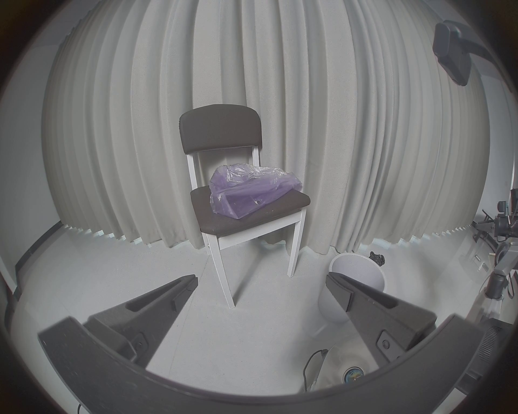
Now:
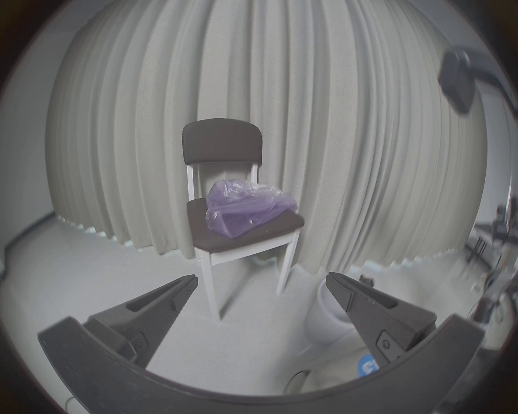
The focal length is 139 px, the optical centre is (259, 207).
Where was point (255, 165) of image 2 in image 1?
[256, 149]
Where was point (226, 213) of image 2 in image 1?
[230, 194]
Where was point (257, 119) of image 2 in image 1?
[254, 104]
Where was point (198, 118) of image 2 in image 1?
[194, 107]
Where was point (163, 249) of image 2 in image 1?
[172, 241]
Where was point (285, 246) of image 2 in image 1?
[292, 226]
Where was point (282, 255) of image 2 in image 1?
[290, 236]
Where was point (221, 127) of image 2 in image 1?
[218, 113]
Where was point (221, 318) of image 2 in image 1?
[235, 304]
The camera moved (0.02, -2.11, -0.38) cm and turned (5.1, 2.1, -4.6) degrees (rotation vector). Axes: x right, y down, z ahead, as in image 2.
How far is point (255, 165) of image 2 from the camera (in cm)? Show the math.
Match in image 1: (256, 149)
Lens distortion: small
Corrected for the turn = (256, 149) rotated by (-5.1, -2.1, 4.6) degrees = (255, 163)
Parallax in y = 163 - 165 = -2 px, too small to triangulate
Estimated depth ≈ 74.1 cm
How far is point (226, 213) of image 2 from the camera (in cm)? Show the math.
Match in image 1: (230, 194)
Lens distortion: small
Corrected for the turn = (230, 194) rotated by (-5.1, -2.1, 4.6) degrees = (225, 204)
Parallax in y = 204 - 213 = -9 px, too small to triangulate
Estimated depth ≈ 33.7 cm
